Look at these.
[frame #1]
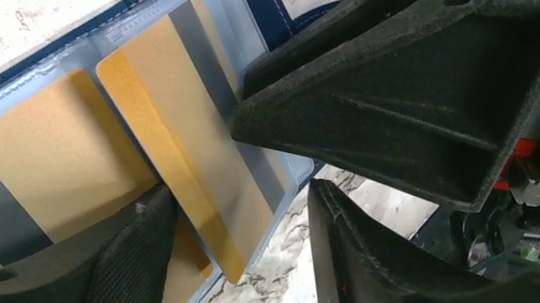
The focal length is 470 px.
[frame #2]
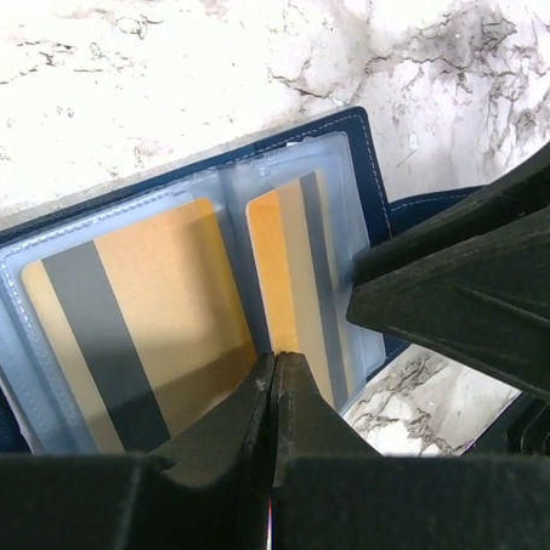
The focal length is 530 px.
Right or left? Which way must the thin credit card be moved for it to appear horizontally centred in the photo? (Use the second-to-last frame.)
right
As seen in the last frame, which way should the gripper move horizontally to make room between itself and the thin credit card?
right
